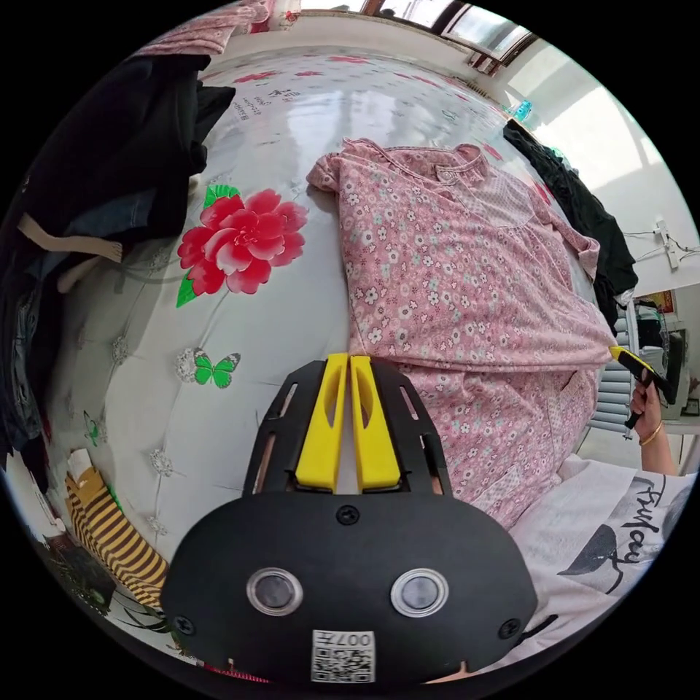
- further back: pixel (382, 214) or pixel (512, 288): pixel (512, 288)
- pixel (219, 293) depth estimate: 16 centimeters
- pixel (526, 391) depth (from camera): 21 centimeters
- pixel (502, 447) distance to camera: 19 centimeters
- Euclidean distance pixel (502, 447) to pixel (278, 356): 27 centimeters
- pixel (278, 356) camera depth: 17 centimeters
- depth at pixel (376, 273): 16 centimeters
